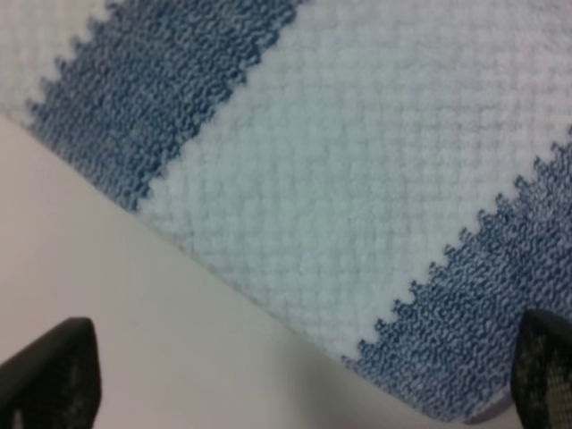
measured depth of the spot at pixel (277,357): 23.4 cm.
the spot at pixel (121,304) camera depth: 23.4 cm.
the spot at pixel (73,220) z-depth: 22.7 cm.
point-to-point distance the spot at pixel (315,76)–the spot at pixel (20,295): 15.8 cm.
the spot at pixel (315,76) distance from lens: 17.9 cm.
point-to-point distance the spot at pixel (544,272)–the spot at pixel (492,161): 4.4 cm.
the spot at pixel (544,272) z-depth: 19.2 cm.
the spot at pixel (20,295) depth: 23.6 cm.
